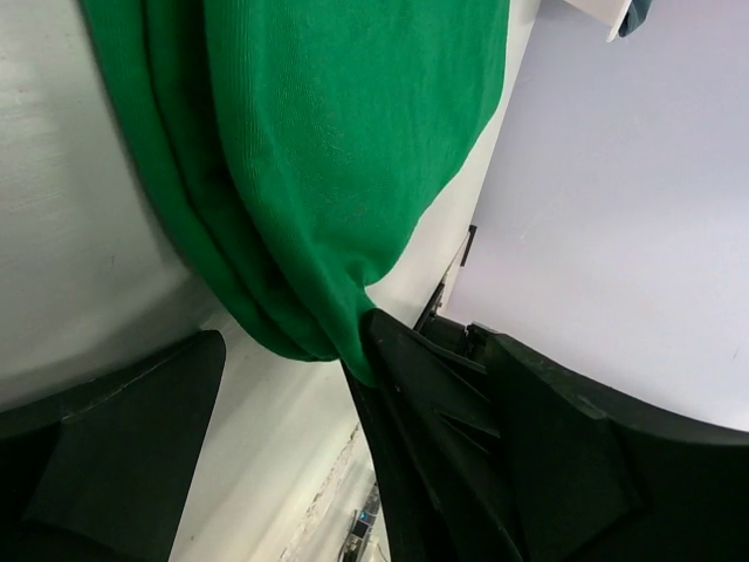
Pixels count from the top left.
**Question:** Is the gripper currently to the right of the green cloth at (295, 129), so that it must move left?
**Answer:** Yes.

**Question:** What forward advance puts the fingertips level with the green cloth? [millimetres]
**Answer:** 22

